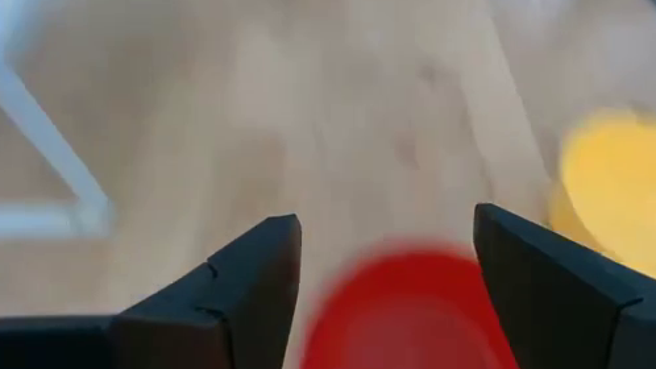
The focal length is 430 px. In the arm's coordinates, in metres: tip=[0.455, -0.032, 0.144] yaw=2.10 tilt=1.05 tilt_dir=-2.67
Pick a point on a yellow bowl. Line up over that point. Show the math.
Yellow bowl: at (651, 200)
Spot straight below the gripper: (340, 357)
Offset right in the image: about 0.211 m
Offset up in the image: about 0.098 m
Image right, in the arm's axes = (cos(yaw), sin(yaw)) = (cos(2.10), sin(2.10)) = (-0.505, 0.863)
Image up, in the arm's axes = (-sin(yaw), cos(yaw)) = (-0.863, -0.505)
Move = offset right * image right + offset up * image up = 0.211 * (-0.505, 0.863) + 0.098 * (-0.863, -0.505) = (-0.191, 0.133) m
Target = tip + move = (0.455, -0.032) + (-0.191, 0.133) = (0.264, 0.101) m
Distance to move = sqrt((-0.191)^2 + 0.133^2) = 0.233 m
Lined up before the move (within 0.02 m)? 0.233 >= 0.02, so no
